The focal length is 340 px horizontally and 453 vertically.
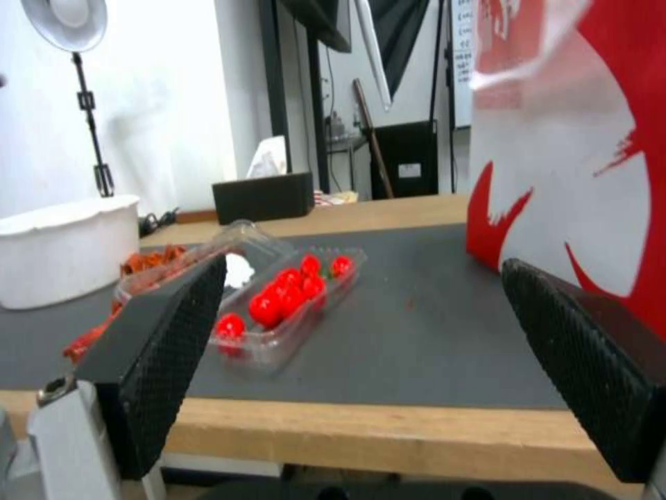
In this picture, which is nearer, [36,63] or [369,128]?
[36,63]

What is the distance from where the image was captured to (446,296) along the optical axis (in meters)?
0.359

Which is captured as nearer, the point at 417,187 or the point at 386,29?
the point at 386,29

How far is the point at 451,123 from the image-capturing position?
2405 mm

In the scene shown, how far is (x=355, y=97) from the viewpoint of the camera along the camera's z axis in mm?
2622

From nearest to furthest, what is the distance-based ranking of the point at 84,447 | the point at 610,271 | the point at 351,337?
the point at 84,447 < the point at 610,271 < the point at 351,337

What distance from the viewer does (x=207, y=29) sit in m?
0.822

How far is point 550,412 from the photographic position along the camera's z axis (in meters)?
0.210

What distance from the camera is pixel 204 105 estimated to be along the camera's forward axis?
2.862 feet

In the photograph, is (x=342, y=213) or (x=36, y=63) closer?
(x=342, y=213)

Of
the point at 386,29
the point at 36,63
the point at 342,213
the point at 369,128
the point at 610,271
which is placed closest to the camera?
the point at 610,271

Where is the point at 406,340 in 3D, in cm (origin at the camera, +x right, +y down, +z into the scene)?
(6.3, 5.9, 29.8)

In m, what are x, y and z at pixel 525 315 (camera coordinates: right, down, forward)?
(0.062, 0.015, 0.108)

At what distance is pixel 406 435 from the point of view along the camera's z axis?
0.692 feet

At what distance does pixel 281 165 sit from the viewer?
819 mm

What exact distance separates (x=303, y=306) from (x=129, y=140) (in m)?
0.904

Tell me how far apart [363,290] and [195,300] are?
306mm

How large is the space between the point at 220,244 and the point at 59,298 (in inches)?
10.28

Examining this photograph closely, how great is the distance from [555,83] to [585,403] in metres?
0.256

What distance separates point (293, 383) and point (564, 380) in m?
0.208

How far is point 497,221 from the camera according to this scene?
0.372 m

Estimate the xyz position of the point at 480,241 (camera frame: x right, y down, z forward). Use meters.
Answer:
(0.180, -0.010, 0.414)

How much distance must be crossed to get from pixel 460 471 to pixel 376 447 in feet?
0.170
